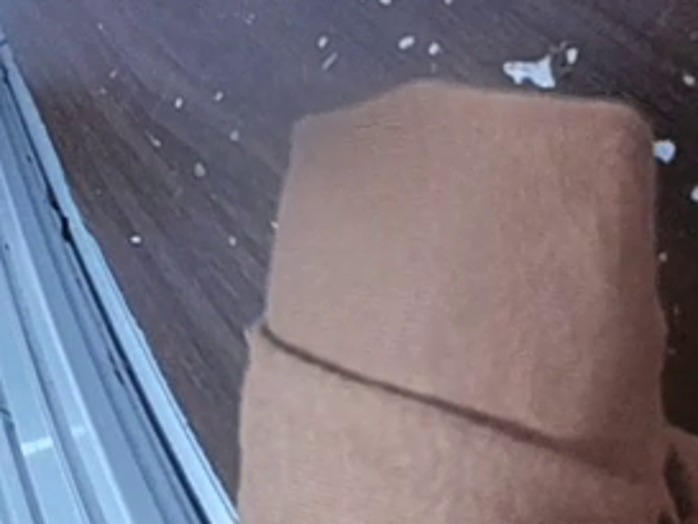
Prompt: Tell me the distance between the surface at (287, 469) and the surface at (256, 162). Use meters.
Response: approx 0.126 m

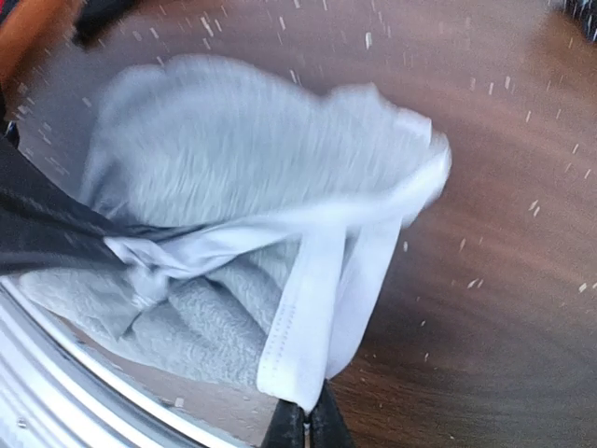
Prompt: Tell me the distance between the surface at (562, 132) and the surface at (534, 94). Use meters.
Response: approx 0.030 m

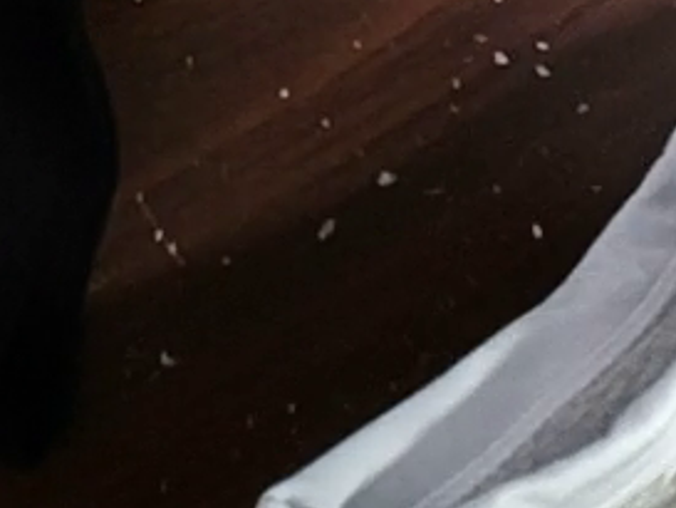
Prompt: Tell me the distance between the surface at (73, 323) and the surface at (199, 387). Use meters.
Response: approx 0.029 m

